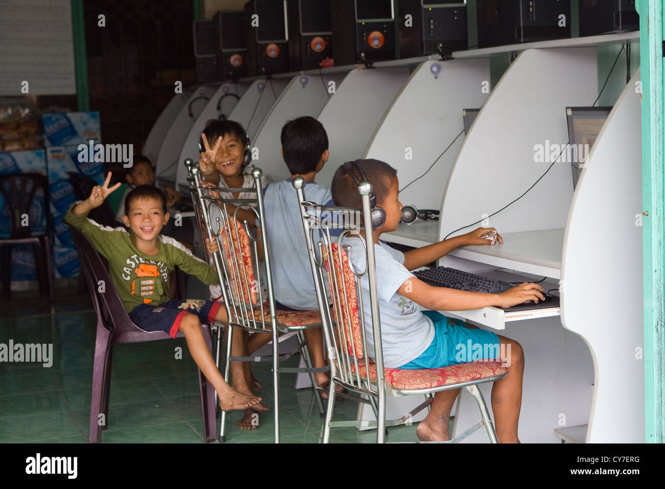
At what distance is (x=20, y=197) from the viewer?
5.12m

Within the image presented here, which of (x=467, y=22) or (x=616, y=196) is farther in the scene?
(x=467, y=22)

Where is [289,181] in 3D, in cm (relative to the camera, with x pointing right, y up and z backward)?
(-13, 20, -254)

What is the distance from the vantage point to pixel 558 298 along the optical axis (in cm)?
185

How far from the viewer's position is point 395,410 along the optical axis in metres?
2.66

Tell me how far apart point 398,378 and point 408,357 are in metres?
0.08

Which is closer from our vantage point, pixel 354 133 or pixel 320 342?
pixel 320 342

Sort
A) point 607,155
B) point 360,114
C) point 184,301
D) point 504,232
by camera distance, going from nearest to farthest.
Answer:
point 607,155 < point 504,232 < point 184,301 < point 360,114

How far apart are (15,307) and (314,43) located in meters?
2.33

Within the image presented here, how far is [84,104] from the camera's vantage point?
19.6 ft

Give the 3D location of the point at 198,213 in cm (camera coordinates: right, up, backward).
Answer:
(-45, 11, -272)

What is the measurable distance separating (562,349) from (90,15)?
4.86 meters

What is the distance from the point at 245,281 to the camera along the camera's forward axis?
237cm

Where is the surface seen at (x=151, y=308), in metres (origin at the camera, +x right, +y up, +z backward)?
(-0.58, -0.20, -2.57)

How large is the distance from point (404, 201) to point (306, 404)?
80 centimetres

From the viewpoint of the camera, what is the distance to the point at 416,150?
278 centimetres

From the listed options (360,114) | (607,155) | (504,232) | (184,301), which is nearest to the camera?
(607,155)

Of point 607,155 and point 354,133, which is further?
point 354,133

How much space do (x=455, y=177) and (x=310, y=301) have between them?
0.60 metres

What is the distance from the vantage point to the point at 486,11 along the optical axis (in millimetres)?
2676

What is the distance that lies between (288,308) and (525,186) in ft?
2.65

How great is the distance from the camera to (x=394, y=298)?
1.88 meters

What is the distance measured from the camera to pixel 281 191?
252 centimetres
